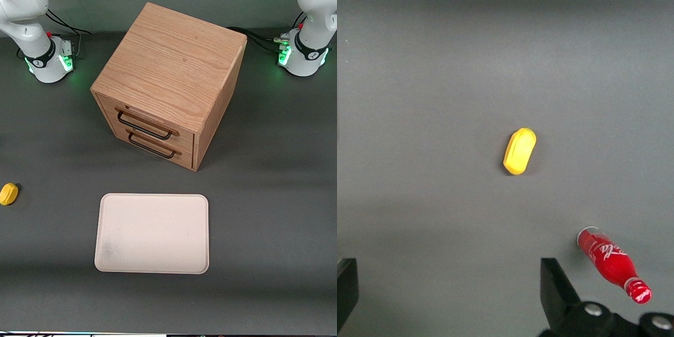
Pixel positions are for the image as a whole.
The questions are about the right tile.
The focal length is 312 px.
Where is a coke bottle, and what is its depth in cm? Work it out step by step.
Location: (612, 265)
Endpoints: (603, 277), (627, 254)
Apparent size = √((627 − 603)² + (277 − 254)²) = 33 px
Real size ≈ 5.2 cm
Depth = focal length × real size ÷ apparent size = 312 × 5.2 ÷ 33 = 49.2 cm
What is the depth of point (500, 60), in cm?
54.6
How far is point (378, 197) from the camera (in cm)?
58.1
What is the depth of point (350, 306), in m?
0.13
